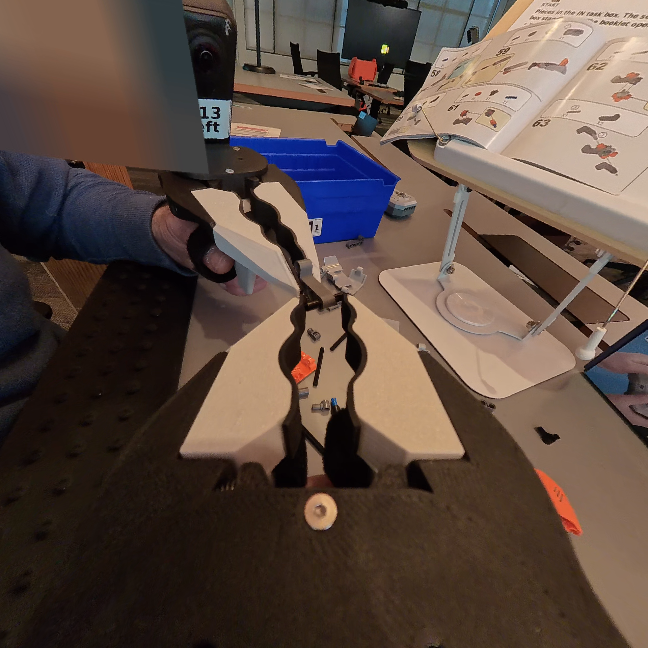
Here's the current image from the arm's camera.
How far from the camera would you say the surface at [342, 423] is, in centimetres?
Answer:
The camera is 23.0 centimetres from the surface at [342, 423].
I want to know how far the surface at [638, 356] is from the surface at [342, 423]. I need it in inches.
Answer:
Close to 11.8 inches.
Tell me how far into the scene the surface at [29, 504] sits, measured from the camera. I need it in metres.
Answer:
Estimated at 0.159 metres.
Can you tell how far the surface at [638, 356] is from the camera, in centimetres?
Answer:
Looks like 26.6 centimetres.
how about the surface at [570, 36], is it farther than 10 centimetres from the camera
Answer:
Yes
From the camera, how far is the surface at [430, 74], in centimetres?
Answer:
Maybe 34.1 centimetres.
